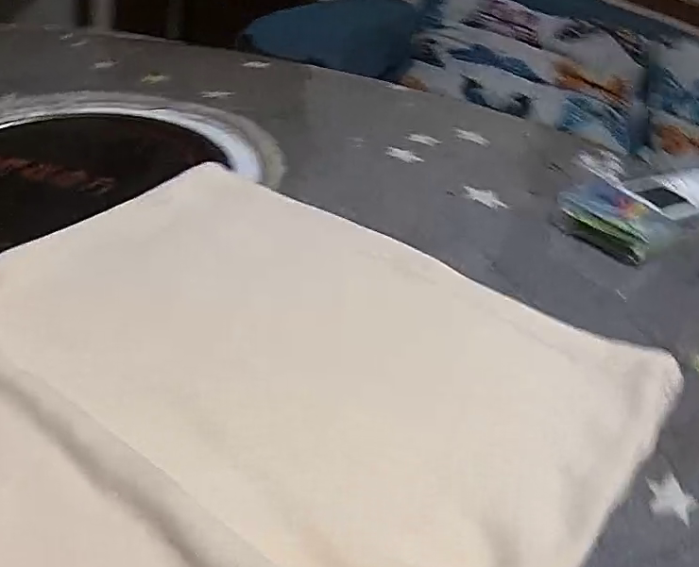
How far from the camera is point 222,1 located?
8.838 ft

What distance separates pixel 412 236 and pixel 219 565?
245 mm

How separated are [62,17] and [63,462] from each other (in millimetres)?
2865

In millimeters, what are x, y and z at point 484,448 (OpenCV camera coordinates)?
(48, 57, 239)

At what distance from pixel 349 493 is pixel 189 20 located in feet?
9.620

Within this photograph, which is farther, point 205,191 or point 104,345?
point 205,191

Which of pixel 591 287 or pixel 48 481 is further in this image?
pixel 591 287

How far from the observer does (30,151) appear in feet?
1.493

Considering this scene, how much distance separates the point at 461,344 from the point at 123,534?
16.1 cm

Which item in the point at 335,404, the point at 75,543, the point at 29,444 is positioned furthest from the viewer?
the point at 335,404

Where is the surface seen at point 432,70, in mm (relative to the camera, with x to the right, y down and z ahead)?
(216, -585, 1840)

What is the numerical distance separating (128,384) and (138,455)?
0.040 metres

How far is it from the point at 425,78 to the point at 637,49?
0.612m

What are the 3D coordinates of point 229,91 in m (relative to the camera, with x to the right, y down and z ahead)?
(-0.102, -0.168, 0.587)

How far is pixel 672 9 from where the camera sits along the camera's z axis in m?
2.030

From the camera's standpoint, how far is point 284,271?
32.7 cm

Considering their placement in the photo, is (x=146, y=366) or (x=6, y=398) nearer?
(x=6, y=398)

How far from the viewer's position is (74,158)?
17.59 inches

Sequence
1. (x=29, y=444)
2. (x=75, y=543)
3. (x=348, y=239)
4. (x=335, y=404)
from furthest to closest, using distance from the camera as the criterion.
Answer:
(x=348, y=239)
(x=335, y=404)
(x=29, y=444)
(x=75, y=543)

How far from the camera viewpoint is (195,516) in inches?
7.57

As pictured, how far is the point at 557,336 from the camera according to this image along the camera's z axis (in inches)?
12.06

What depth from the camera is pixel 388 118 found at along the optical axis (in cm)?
57.2

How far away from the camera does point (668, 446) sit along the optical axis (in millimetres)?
269
